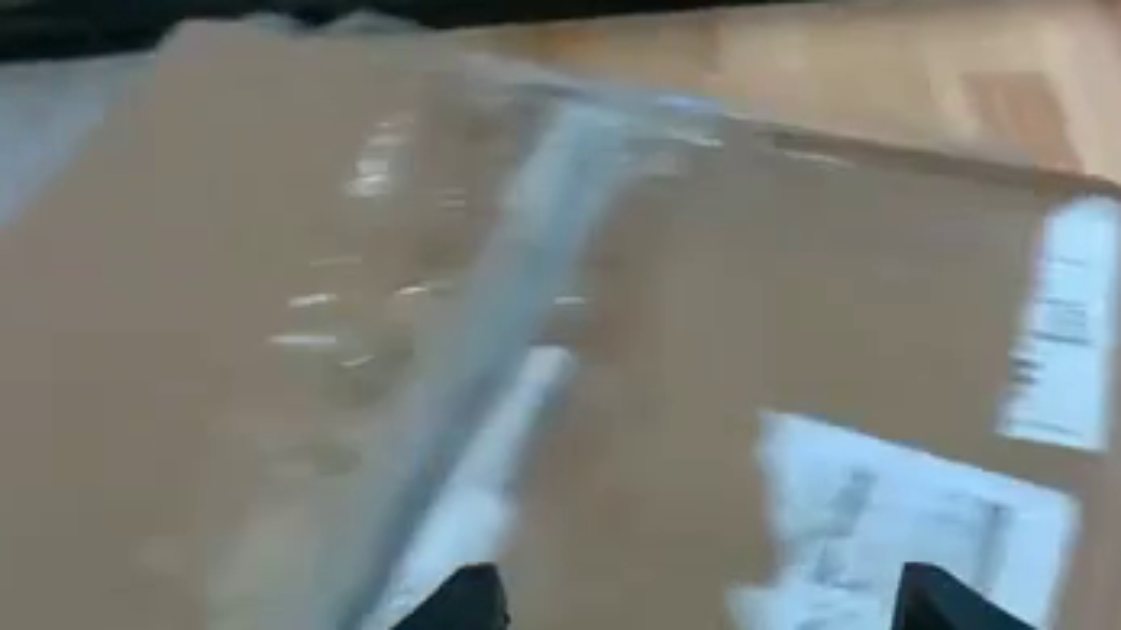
How wide must the gripper open to fit around the white label at (1061,395)? Round it.
1 in
What is the depth value of the white label at (1061,395)?
A) 13 in
B) 9 in
A
